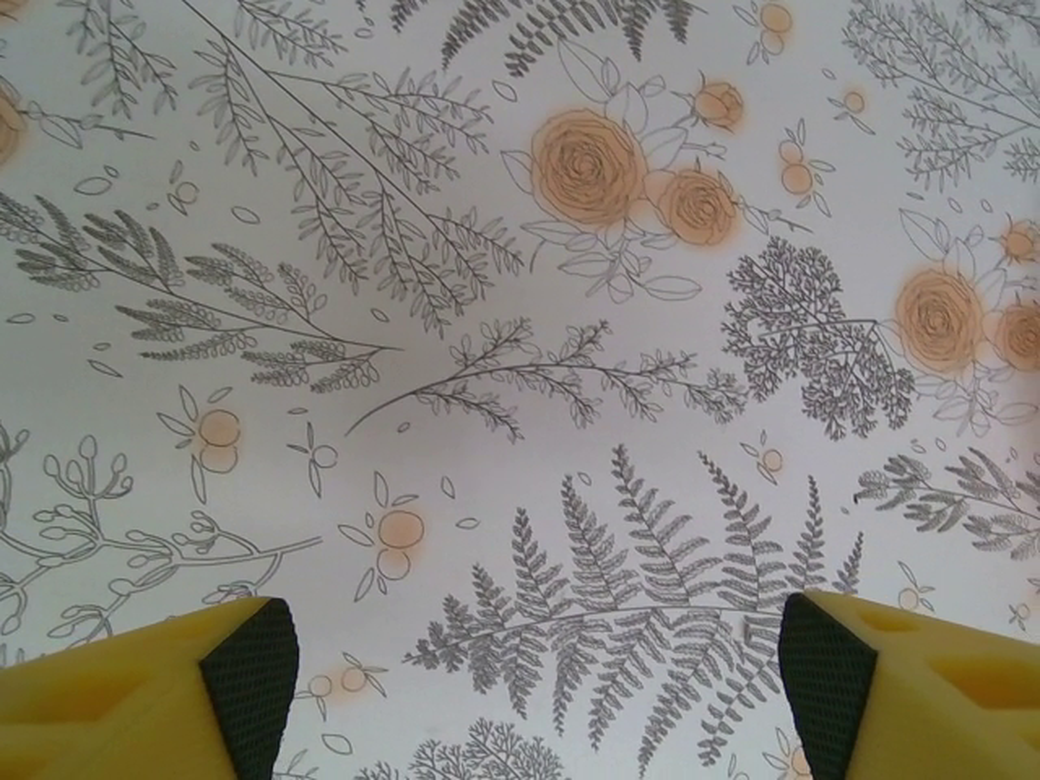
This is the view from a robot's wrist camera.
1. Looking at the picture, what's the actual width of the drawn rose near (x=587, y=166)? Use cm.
Around 3.9cm
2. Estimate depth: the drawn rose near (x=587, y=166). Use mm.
Around 209mm
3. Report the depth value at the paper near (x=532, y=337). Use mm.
Around 200mm
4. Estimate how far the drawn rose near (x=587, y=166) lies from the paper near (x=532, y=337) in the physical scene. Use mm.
Around 61mm
